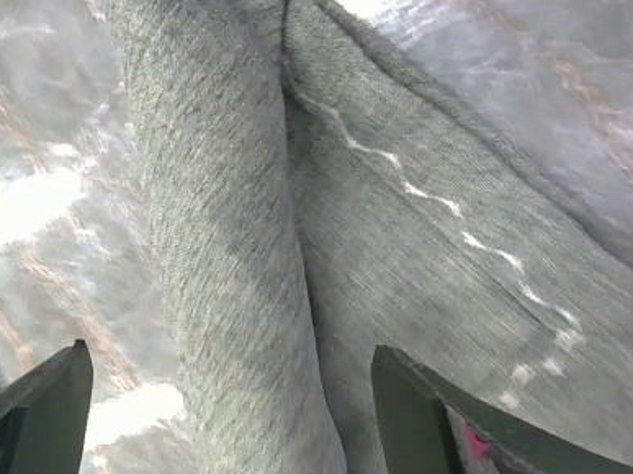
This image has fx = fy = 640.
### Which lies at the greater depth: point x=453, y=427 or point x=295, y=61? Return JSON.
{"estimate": "point x=295, y=61"}

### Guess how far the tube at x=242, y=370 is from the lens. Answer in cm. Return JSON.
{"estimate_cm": 17.9}

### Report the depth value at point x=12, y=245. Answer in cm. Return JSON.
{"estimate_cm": 25.0}

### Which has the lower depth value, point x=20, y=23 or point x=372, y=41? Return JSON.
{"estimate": "point x=372, y=41"}

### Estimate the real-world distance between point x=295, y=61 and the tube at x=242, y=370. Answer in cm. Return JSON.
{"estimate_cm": 9.6}

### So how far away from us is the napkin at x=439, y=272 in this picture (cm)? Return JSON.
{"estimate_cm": 20.2}

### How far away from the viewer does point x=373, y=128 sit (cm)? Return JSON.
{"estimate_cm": 19.9}

